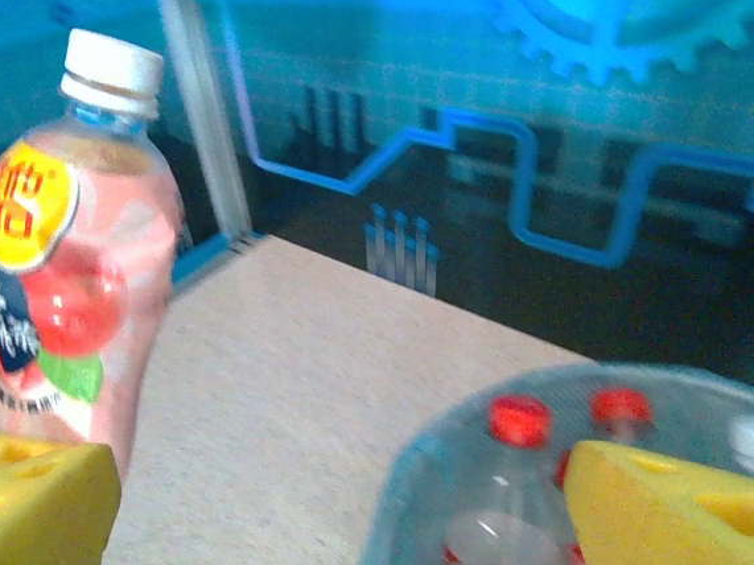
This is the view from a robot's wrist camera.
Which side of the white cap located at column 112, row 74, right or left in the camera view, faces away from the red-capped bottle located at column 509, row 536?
left

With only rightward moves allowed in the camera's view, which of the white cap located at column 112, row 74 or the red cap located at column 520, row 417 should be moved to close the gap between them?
the white cap

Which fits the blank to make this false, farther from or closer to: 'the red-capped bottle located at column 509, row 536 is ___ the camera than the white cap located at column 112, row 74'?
closer to

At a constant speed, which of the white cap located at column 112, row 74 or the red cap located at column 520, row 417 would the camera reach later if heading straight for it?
the red cap

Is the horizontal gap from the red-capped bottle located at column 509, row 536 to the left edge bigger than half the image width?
yes

